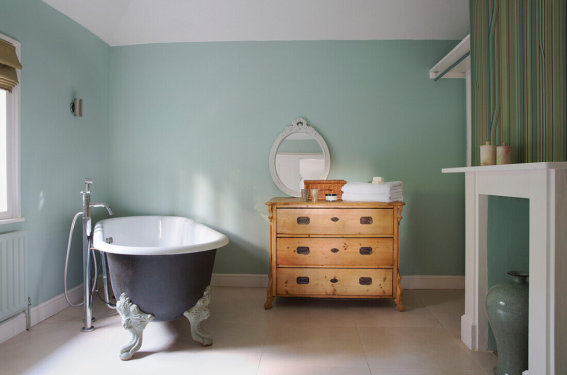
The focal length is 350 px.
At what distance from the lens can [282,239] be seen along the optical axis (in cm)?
287

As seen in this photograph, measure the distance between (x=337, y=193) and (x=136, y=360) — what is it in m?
1.96

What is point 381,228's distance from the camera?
282 cm

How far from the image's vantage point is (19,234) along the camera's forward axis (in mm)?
2371

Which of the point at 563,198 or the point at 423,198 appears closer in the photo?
the point at 563,198

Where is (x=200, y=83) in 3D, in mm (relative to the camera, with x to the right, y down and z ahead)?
(-807, -1007, 3439)

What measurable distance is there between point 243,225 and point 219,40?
5.87ft

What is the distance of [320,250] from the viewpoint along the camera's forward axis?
2.85 metres

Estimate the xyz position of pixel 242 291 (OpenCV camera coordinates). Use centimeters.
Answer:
(-38, 97, 332)

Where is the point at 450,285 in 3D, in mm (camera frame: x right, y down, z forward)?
(1594, 936, 3383)

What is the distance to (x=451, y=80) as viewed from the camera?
335 centimetres

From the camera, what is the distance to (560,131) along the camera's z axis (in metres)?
1.61

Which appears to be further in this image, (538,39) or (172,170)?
(172,170)

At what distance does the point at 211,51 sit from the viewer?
3.42 meters

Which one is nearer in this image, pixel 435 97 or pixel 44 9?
pixel 44 9

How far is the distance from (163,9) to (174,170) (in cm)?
146

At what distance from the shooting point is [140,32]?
11.1 feet

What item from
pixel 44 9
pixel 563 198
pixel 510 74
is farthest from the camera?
pixel 44 9

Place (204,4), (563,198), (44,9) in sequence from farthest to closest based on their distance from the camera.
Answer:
1. (204,4)
2. (44,9)
3. (563,198)

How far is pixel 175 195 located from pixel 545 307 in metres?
2.97

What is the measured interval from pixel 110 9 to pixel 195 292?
2.61 metres

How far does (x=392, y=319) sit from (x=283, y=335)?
87cm

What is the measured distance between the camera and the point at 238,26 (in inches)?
129
